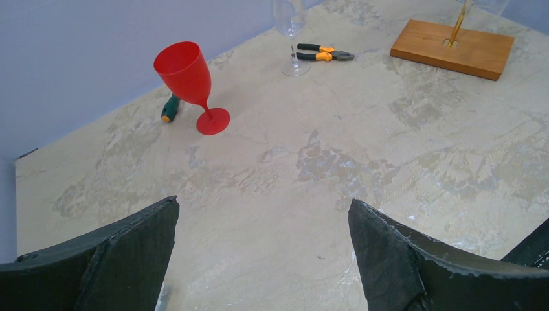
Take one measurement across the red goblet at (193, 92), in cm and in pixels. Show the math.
Actual size ≈ 18.3 cm
Opposite edges: (170, 45), (214, 133)
Size in the image = √((214 - 170)² + (133 - 45)²) = 98 px
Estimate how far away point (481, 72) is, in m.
0.536
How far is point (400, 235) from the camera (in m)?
0.092
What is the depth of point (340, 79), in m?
0.606
